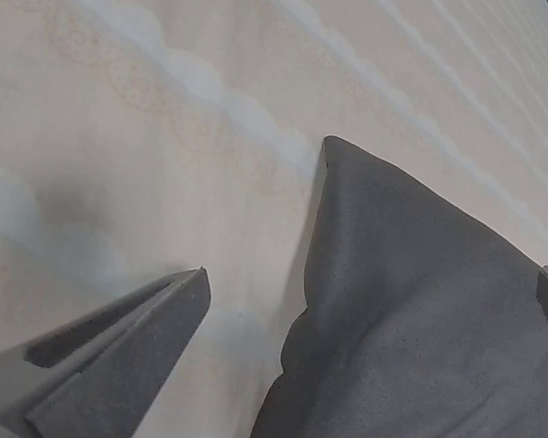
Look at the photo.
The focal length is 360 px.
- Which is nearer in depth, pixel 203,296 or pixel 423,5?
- Pixel 203,296, by the look of it.
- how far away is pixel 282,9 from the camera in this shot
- Approximately 15.8 centimetres.
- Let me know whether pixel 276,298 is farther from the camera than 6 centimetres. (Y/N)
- Y
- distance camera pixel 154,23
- Close to 12.2 centimetres.
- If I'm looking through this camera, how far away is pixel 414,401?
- It's 14.3 centimetres away.
